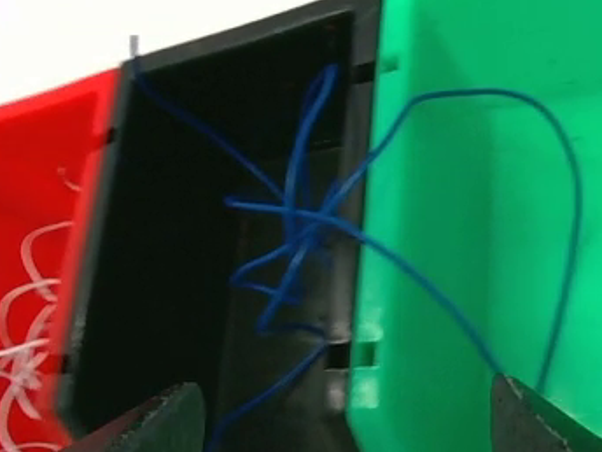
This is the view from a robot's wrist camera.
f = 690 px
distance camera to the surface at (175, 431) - 4.8 inches.
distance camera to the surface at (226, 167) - 12.9 inches.
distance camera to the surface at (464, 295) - 9.0 inches.
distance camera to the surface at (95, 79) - 12.4 inches.
